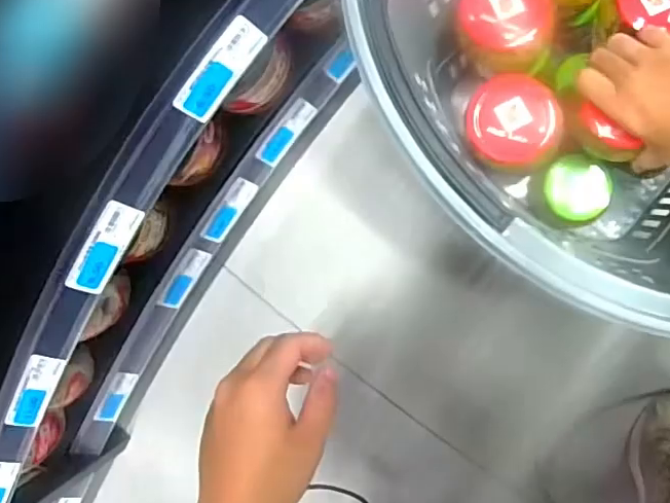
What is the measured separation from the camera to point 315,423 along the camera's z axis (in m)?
0.38

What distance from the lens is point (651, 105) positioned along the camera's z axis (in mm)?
392

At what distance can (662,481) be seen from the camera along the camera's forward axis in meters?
0.65

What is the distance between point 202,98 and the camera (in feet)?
1.52

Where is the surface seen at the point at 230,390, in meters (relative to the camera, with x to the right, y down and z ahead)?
(-0.067, 0.082, 0.381)

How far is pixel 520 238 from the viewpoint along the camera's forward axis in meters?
0.37

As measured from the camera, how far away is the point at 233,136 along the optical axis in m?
0.65

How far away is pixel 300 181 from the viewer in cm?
82.6

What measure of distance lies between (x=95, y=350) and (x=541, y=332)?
1.828ft

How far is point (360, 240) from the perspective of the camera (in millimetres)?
783

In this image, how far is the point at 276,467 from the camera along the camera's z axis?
1.163 ft

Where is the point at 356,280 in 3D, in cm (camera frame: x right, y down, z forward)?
(2.6, 3.6, 78.5)

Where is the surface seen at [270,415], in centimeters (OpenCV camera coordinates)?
(-4.1, 9.4, 36.3)
